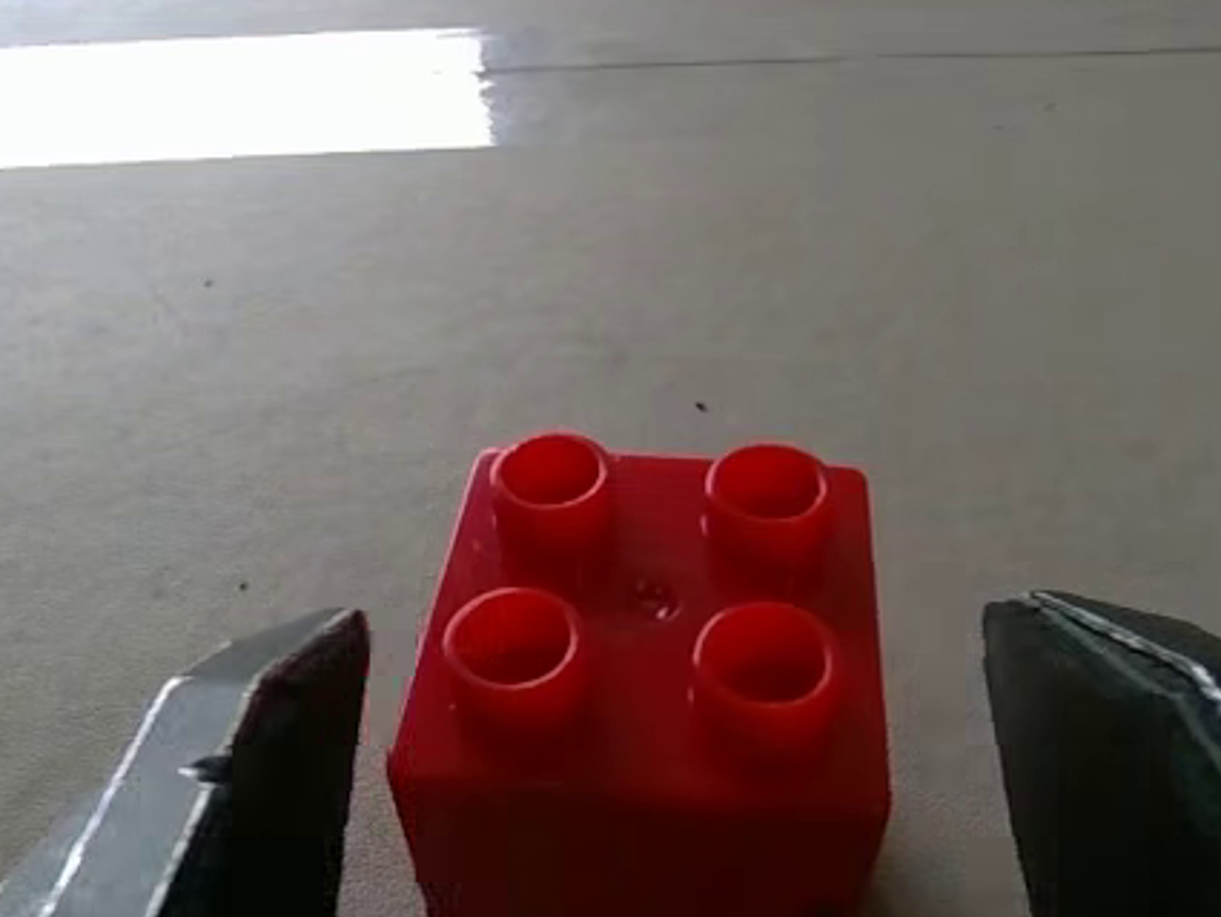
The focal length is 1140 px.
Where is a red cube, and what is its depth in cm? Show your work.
Position in the image: (649, 732)
Edge pixels: (401, 722), (888, 752)
Apparent span = sqrt((888 - 401)^2 + (752 - 722)^2) = 488 px
Physical span: about 3.4 cm
Depth = focal length * physical span / apparent span = 1140 * 3.4 / 488 = 7.9 cm
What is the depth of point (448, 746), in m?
0.078
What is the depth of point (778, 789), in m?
0.075
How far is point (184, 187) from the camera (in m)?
0.201
